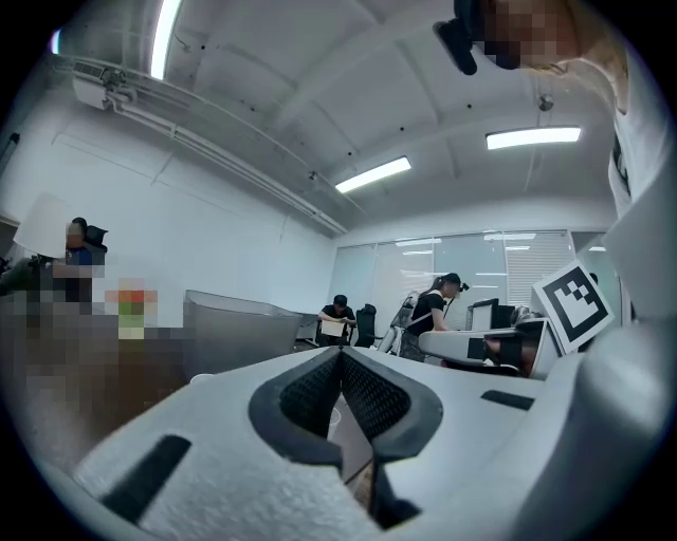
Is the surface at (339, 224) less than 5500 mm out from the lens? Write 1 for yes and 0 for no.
1
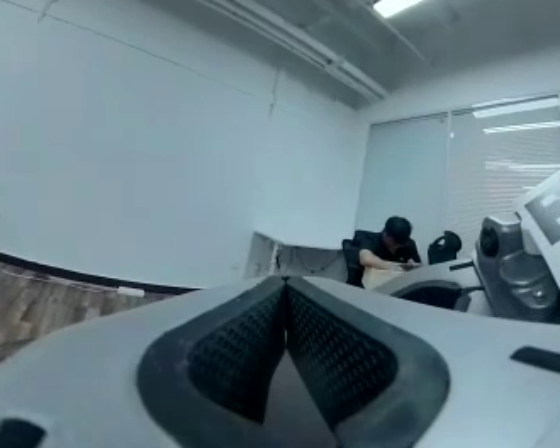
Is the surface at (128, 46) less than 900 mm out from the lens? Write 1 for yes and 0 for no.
0
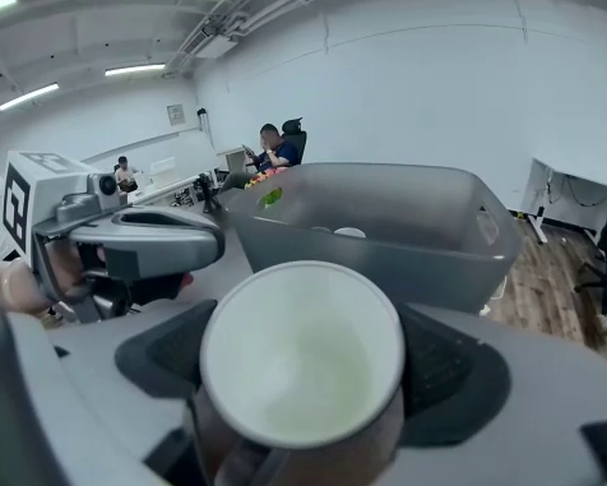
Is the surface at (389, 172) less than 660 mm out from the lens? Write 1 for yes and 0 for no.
1
